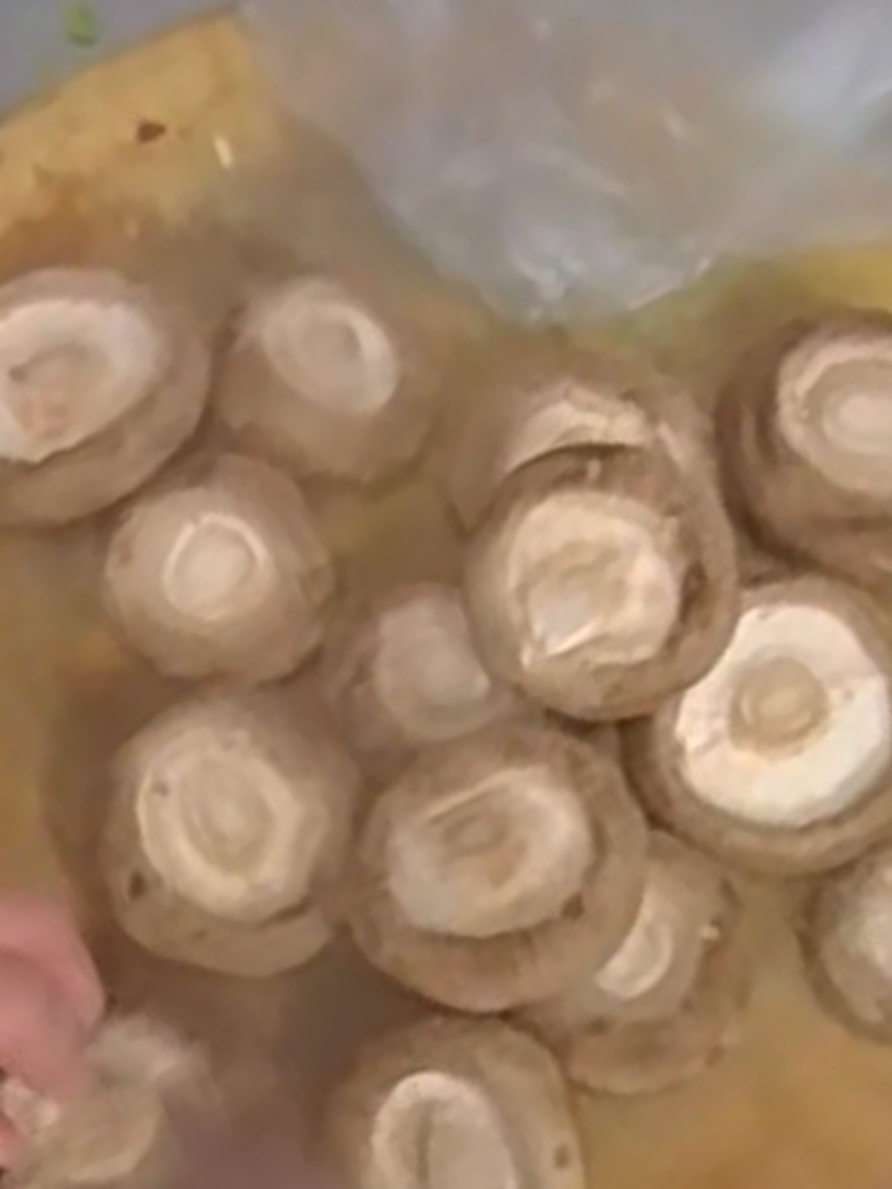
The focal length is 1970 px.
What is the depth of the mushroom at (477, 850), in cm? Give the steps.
Opposite edges: (340, 893), (642, 893)
Physical size ~ 7.0 cm
Size in the image = 642 - 340 = 302 px
Depth = focal length * physical size / size in the image = 1970 * 7.0 / 302 = 45.7 cm
